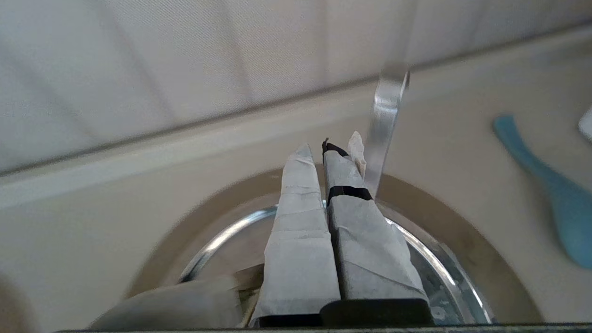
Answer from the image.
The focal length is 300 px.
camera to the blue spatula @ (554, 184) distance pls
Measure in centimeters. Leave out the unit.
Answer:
25.5
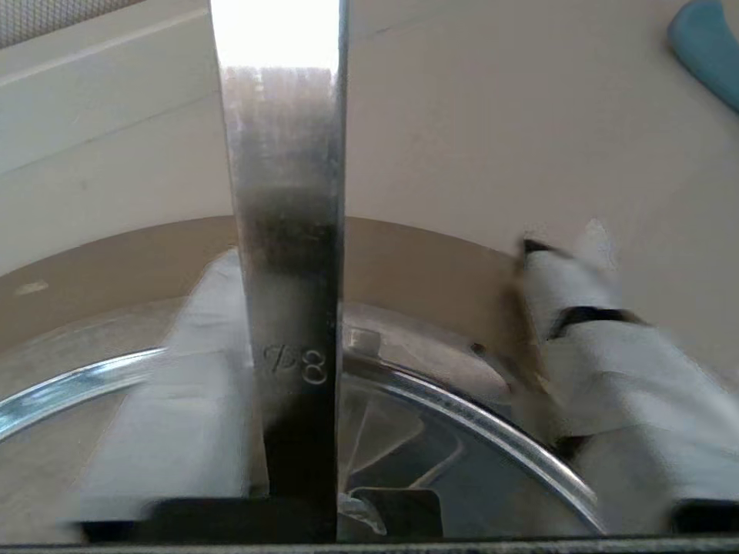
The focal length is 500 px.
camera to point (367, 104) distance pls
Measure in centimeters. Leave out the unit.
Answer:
16.0
